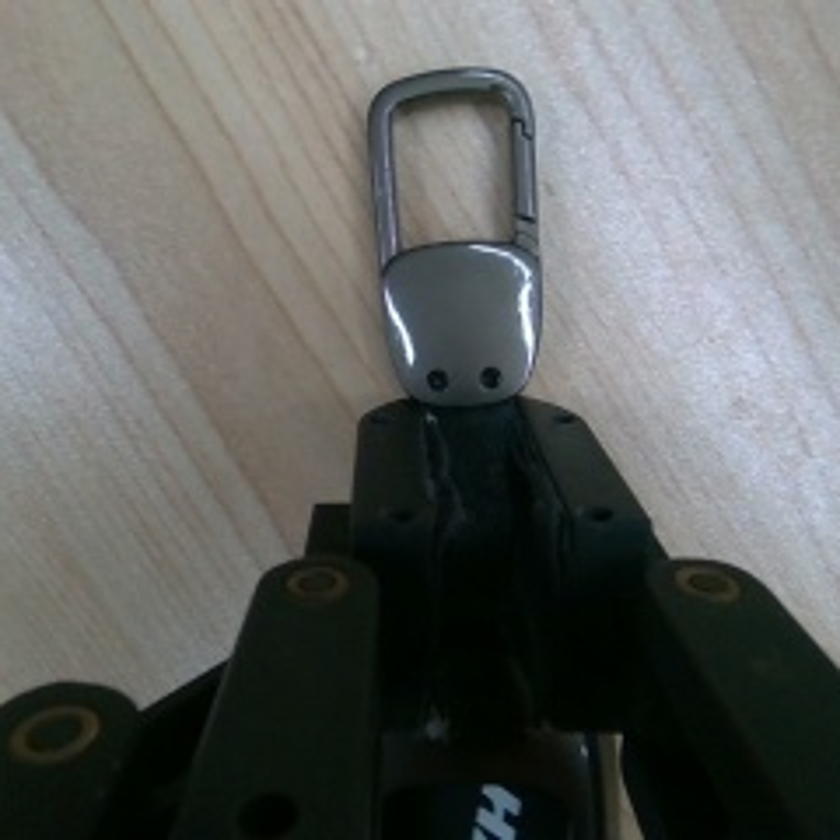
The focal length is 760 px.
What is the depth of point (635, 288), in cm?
10.5
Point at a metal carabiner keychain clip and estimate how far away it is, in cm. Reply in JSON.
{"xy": [460, 288], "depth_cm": 8.3}
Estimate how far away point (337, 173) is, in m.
0.10
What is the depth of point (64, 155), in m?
0.10
